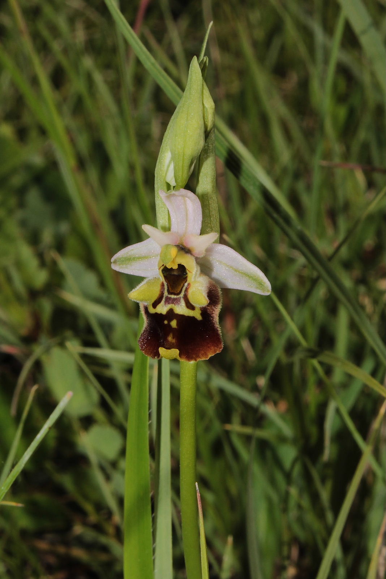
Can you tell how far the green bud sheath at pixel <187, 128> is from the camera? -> Roughly 12.1 cm from the viewpoint.
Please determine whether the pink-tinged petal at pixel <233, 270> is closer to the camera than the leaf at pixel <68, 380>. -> Yep.
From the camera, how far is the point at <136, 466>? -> 12.5 cm from the camera.
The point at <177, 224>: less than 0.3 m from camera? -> Yep.
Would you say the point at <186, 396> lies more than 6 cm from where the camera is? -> Yep.
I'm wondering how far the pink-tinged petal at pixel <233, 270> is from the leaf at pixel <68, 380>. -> Best guess: 5.7 cm.
